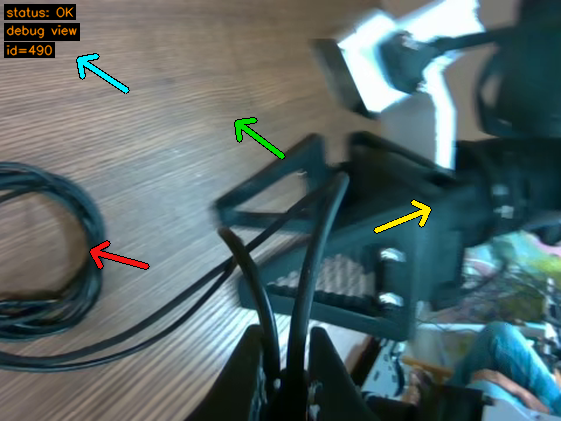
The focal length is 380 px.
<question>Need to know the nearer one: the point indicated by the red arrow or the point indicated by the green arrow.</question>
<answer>point indicated by the red arrow</answer>
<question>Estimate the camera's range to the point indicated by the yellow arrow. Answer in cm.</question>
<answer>14</answer>
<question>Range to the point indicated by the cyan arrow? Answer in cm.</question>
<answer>28</answer>
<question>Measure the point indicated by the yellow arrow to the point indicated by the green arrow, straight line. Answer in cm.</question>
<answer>28</answer>
